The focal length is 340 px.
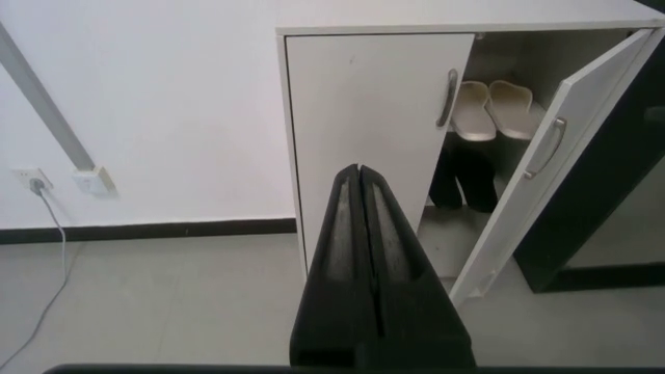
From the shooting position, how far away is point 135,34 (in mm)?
636

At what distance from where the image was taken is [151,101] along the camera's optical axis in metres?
0.732

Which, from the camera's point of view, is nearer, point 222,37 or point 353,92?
point 353,92

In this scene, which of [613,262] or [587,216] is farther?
[613,262]

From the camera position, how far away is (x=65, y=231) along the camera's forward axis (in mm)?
1009

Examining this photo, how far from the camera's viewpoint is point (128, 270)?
3.221 ft

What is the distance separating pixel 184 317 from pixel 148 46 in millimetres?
658

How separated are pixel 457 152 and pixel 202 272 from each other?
76.7 cm

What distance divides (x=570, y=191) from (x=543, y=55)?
33.0 cm

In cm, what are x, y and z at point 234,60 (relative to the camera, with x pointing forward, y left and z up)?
(68.0, 19.2, 25.9)

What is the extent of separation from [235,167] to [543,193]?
27.26 inches

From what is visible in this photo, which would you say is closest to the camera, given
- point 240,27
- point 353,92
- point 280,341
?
point 353,92

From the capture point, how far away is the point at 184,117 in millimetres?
766

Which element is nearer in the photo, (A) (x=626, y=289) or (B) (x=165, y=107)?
(B) (x=165, y=107)

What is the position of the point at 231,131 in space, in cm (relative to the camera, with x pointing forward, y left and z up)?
(79.7, 23.2, 13.8)

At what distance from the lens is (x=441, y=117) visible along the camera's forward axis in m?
0.487

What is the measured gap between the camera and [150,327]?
34.48 inches

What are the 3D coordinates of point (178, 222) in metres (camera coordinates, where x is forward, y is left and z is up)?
(1.012, 0.452, -0.096)

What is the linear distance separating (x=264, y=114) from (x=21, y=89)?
0.481 m

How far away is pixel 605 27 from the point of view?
1.368 feet

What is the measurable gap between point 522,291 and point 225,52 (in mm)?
973

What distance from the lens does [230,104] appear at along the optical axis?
2.454 ft

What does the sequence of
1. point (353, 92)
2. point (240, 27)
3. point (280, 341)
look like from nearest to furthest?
1. point (353, 92)
2. point (240, 27)
3. point (280, 341)
